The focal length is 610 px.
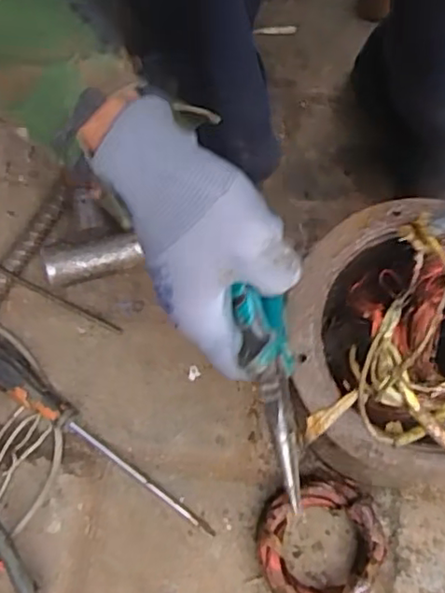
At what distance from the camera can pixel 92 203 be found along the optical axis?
0.578 metres

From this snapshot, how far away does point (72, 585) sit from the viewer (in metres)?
0.511

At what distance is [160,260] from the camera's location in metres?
0.301

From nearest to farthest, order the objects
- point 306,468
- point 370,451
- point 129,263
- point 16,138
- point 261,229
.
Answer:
point 261,229, point 370,451, point 306,468, point 129,263, point 16,138

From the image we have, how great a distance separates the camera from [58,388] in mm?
562

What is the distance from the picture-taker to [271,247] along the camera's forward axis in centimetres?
28.9

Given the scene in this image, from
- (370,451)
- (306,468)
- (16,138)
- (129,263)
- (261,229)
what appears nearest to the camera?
(261,229)

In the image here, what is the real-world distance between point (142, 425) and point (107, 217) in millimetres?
189

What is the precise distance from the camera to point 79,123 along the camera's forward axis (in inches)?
11.57

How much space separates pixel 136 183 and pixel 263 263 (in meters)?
0.073

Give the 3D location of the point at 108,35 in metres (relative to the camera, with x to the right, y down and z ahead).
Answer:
(-0.057, -0.132, 0.318)

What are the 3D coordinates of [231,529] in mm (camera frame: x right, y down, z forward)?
(9, 190, 506)

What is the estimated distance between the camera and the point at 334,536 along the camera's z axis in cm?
49.4

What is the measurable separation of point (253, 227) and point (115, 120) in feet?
0.270

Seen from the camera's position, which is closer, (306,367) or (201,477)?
(306,367)

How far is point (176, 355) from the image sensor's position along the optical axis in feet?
1.817

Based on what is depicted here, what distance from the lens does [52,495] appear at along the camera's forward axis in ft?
1.739

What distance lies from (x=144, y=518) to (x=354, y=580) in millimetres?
176

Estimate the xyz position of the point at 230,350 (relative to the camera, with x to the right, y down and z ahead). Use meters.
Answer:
(0.005, 0.028, 0.319)

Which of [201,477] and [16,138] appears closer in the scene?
[201,477]

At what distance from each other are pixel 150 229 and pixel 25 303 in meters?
0.333

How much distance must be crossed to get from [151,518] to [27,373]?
16.0 cm

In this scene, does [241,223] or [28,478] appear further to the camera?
[28,478]
